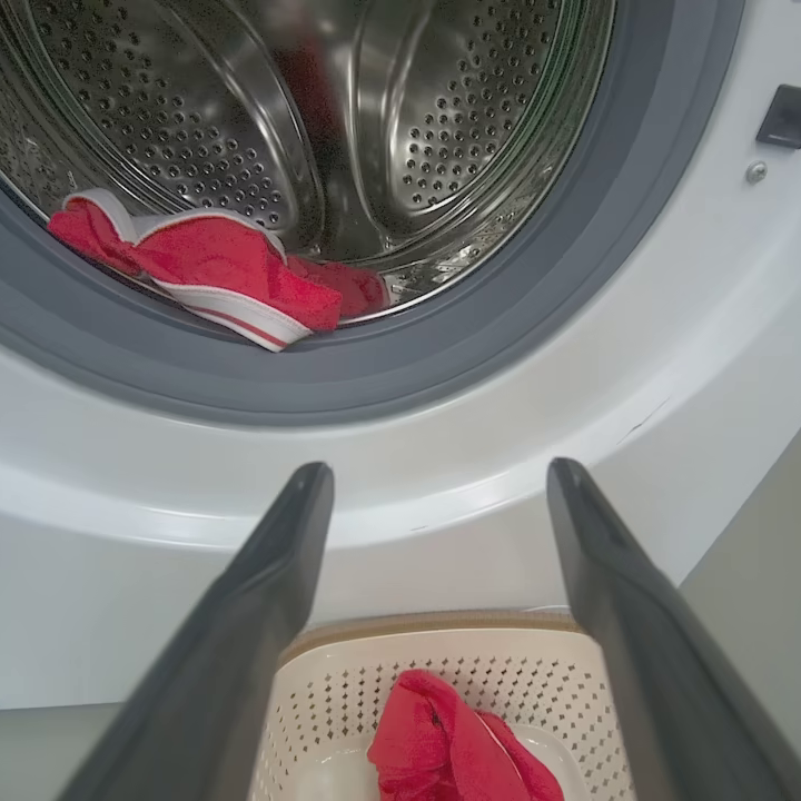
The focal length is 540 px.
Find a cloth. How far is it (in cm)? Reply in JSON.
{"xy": [213, 259], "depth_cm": 29.2}
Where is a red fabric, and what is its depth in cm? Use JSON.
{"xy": [451, 754], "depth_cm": 39.0}
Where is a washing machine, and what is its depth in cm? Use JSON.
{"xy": [639, 185], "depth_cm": 22.6}
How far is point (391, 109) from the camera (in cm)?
50.2
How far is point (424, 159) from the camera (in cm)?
53.3
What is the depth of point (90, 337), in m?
0.239
